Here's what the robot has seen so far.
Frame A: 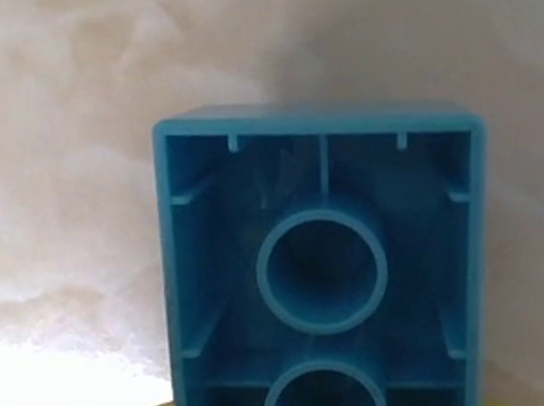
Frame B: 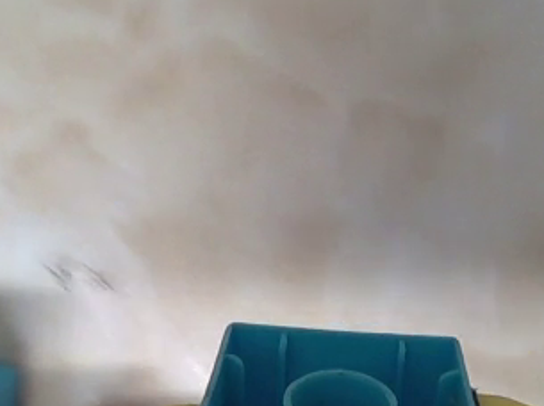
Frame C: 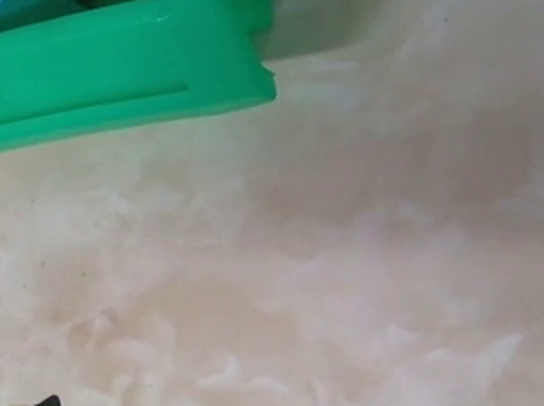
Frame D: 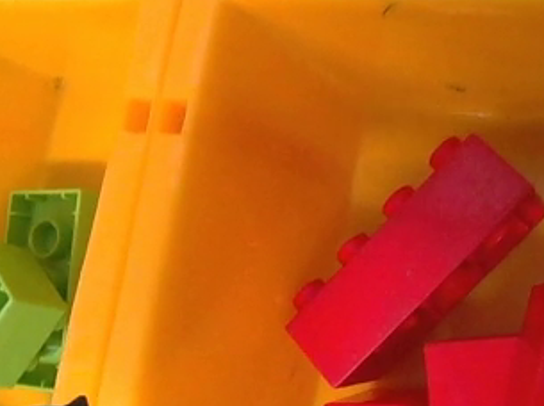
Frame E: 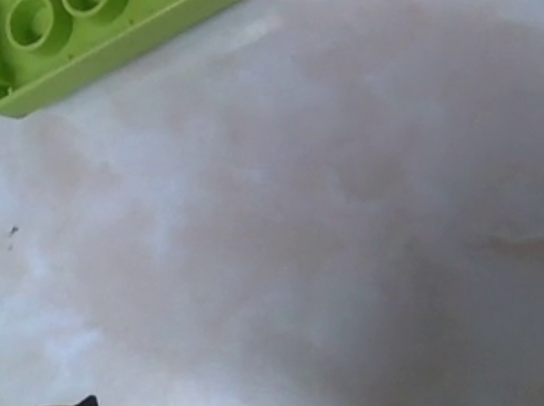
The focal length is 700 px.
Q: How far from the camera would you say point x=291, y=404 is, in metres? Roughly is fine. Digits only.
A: 0.14
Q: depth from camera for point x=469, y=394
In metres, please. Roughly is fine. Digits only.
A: 0.12
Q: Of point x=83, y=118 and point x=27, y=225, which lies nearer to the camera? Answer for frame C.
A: point x=83, y=118
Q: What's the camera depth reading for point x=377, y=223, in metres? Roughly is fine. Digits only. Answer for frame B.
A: 0.13
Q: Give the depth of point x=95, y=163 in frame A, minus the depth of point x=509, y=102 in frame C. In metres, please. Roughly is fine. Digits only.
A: -0.05
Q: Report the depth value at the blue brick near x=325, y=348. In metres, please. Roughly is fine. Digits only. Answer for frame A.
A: 0.08
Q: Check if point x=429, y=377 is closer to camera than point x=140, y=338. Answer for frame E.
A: Yes
